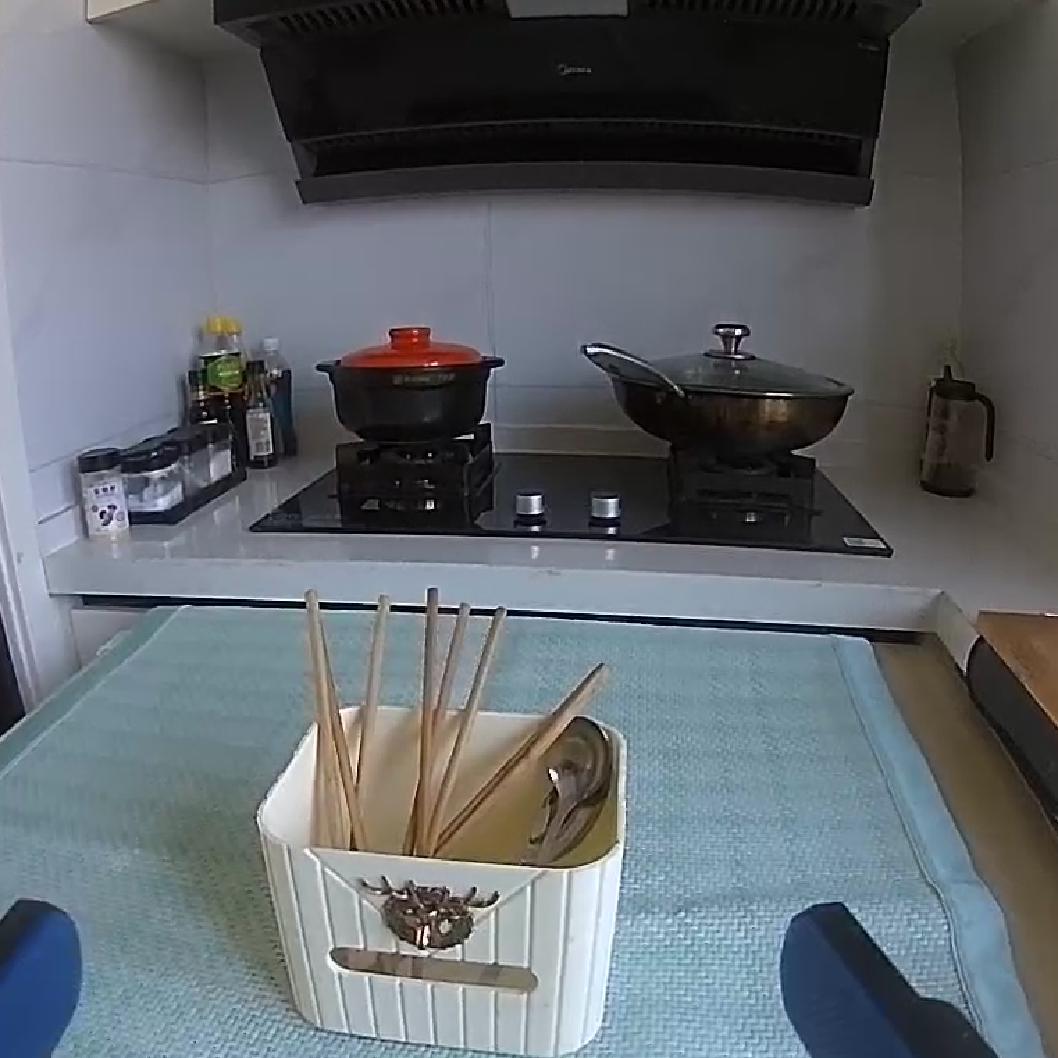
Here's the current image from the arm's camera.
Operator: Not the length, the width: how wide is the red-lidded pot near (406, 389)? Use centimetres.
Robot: 20.3
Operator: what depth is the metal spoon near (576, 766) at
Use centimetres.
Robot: 43.7
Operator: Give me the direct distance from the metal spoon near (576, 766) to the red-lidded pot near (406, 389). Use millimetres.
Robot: 734
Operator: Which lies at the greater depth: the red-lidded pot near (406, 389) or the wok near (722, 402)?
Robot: red-lidded pot
